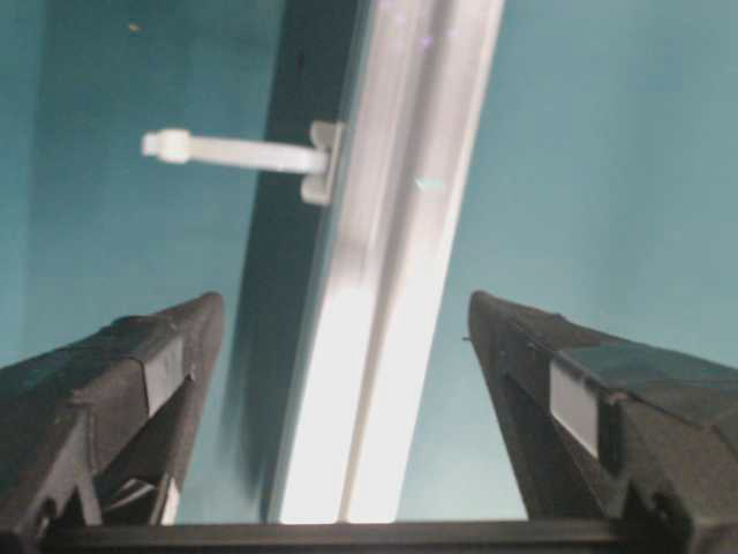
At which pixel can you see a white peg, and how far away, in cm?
[236,151], 18.9 cm

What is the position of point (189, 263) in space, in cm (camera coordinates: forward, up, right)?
(23.7, 0.3, -5.4)

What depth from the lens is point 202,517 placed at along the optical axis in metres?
0.250

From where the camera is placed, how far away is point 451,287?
0.802ft

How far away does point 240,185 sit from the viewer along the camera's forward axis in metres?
0.234

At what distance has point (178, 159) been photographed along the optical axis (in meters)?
0.192

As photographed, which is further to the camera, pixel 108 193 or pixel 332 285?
pixel 108 193

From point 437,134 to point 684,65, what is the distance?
0.115m

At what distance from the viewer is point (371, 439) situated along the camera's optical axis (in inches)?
6.88

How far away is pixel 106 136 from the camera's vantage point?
23.0cm

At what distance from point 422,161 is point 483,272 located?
8.5 cm

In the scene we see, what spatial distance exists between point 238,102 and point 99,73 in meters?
0.043

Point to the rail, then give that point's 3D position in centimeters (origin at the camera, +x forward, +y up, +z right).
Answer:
(392, 300), at (17.1, -0.7, 0.9)

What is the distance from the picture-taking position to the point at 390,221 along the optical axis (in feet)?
0.558

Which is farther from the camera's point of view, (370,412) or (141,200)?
(141,200)

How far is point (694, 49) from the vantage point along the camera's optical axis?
0.766 ft

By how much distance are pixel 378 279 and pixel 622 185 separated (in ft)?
0.368

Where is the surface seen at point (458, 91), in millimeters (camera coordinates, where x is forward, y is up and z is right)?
(168, 41, 23)

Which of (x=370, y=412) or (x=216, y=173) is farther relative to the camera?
(x=216, y=173)
